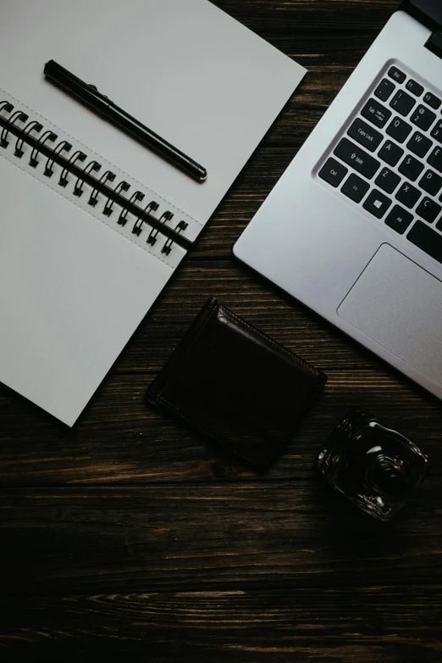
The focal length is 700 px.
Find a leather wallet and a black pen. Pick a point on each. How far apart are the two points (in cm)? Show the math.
Leather wallet: at (235, 385), depth: about 53.8 cm
Black pen: at (120, 118), depth: about 53.1 cm
Gap in the image plane: about 22.0 cm
Depth gap = 53.8 - 53.1 = 0.7 cm
Straight-line distance = sqrt(gap in the image plane^2 + depth gap^2) = sqrt(22.0^2 + 0.7^2) = 22.0 cm
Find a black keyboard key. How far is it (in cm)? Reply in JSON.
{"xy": [356, 158], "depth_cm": 52.6}
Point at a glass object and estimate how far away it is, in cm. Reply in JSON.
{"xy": [372, 465], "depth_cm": 51.3}
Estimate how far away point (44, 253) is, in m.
0.530
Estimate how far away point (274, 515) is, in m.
0.552
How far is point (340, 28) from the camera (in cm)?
56.7
